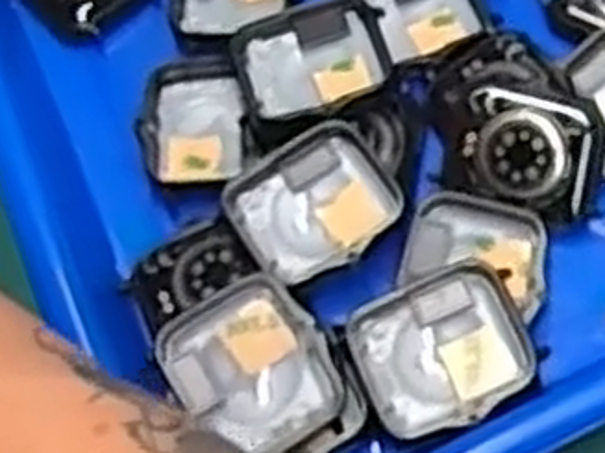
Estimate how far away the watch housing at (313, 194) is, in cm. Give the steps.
Edges: (249, 252), (377, 161)
Physical size ≈ 4.3 cm
Apparent size = sqrt((377 - 249)^2 + (252 - 161)^2) = 157 px
Focal length ≈ 1350 px
Depth = focal length * physical size / apparent size = 1350 * 4.3 / 157 = 37.0 cm
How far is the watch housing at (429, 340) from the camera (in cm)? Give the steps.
Edges: (366, 397), (522, 319)
Physical size ≈ 4.4 cm
Apparent size = sqrt((522 - 366)^2 + (397 - 319)^2) = 174 px
Depth = focal length * physical size / apparent size = 1350 * 4.4 / 174 = 34.1 cm
